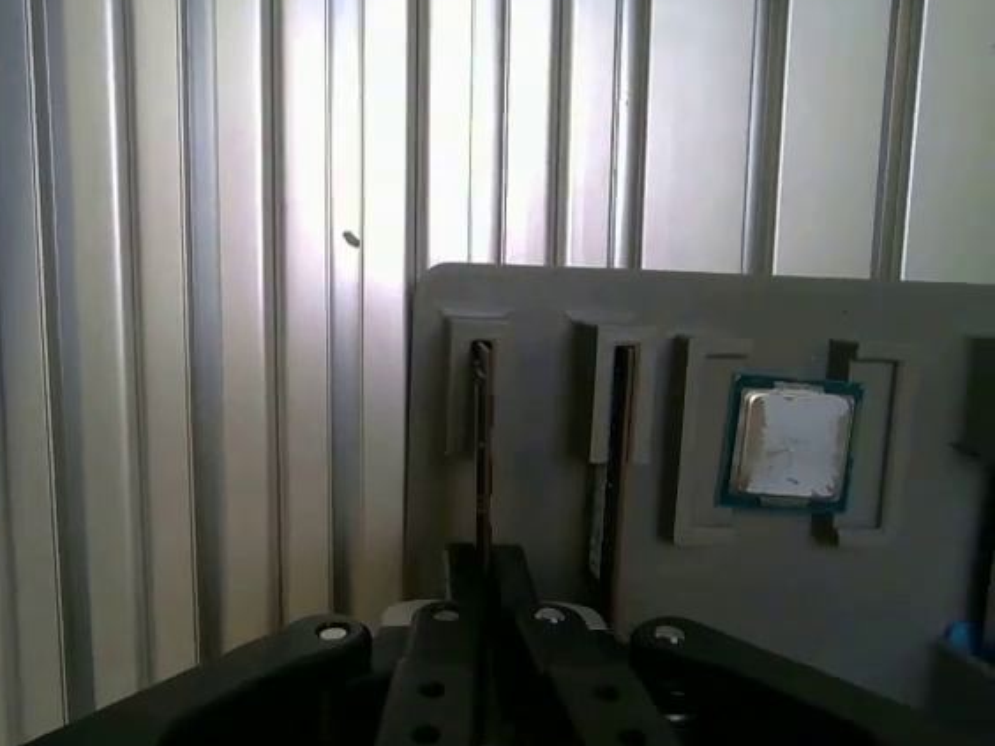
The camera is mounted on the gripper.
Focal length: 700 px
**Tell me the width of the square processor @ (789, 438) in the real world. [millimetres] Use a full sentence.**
Measured across, the square processor @ (789, 438) comes to 35 millimetres.

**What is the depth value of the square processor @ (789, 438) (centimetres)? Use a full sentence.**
Measured from the camera, the square processor @ (789, 438) is 18.5 centimetres away.

